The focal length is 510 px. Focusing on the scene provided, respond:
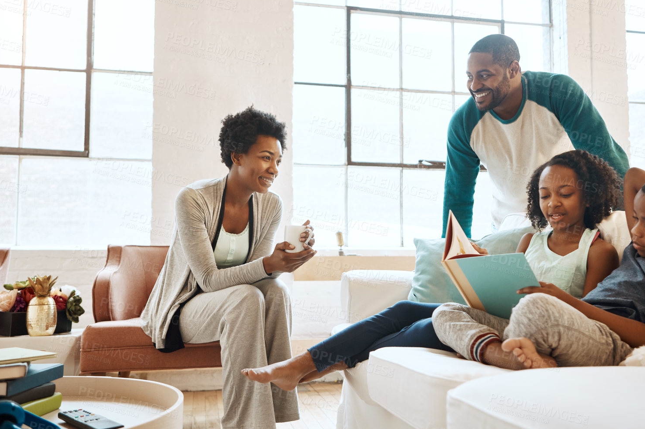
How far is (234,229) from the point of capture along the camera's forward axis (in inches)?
83.2

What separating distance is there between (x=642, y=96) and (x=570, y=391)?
401 centimetres

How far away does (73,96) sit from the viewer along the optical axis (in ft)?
11.2

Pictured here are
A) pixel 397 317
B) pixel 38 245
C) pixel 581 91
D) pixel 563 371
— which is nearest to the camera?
pixel 563 371

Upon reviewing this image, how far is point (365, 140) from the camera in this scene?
3662 mm

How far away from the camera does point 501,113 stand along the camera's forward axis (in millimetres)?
2161

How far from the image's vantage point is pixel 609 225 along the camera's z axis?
60.0 inches

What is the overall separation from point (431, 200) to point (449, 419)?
9.38 ft

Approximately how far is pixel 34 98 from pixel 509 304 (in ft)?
10.8

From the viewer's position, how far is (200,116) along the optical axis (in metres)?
3.28

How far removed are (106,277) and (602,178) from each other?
2125 mm

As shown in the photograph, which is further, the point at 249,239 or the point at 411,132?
the point at 411,132

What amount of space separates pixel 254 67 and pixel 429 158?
4.54 ft

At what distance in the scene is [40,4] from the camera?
11.3ft

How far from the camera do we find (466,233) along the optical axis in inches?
90.6

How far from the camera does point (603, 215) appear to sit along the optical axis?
1.54m

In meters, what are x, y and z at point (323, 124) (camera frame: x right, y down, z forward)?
(0.01, -0.63, 3.62)

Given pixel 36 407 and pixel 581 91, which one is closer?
pixel 36 407

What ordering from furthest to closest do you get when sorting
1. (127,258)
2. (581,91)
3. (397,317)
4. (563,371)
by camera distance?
(127,258), (581,91), (397,317), (563,371)

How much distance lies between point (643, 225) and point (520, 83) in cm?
106

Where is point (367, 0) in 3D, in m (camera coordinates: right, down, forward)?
(0.33, -1.54, 3.74)

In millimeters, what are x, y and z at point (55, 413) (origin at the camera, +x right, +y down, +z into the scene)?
(-545, 406, 1058)

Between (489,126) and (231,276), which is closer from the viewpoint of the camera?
(231,276)
